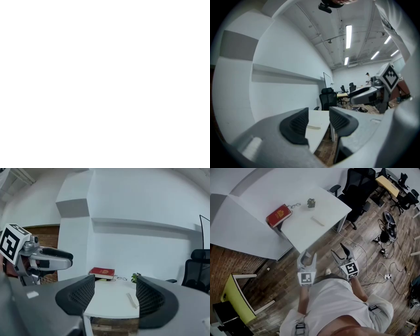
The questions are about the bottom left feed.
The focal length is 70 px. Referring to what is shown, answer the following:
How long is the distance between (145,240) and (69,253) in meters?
0.889

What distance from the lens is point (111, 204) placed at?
687mm

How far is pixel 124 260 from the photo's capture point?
876mm

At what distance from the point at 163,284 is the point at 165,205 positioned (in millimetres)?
1100

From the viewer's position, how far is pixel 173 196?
0.536 meters

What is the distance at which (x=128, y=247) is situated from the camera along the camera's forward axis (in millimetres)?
854

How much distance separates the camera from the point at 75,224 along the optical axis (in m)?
0.743

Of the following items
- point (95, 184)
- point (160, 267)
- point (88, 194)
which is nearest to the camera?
point (88, 194)

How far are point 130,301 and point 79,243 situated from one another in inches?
27.74

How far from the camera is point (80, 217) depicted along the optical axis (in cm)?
72.9

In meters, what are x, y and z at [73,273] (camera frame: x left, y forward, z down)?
(0.361, 0.782, 0.244)

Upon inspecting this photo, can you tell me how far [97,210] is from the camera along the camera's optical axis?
714mm

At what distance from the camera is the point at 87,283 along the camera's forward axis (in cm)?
8.6

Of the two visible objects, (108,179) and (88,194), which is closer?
(88,194)

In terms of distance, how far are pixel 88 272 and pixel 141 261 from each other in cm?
67.3

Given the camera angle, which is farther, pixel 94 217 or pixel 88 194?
pixel 94 217

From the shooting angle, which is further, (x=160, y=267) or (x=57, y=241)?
(x=57, y=241)

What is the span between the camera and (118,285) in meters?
0.681

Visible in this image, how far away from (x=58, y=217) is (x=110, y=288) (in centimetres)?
110.4

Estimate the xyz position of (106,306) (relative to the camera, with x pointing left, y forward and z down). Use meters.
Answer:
(0.001, 0.407, 0.355)

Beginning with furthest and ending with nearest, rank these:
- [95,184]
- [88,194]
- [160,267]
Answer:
[160,267] → [95,184] → [88,194]

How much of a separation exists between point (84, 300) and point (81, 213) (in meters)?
0.827

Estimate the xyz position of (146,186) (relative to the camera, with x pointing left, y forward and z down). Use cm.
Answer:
(-53.8, 59.7, -89.8)
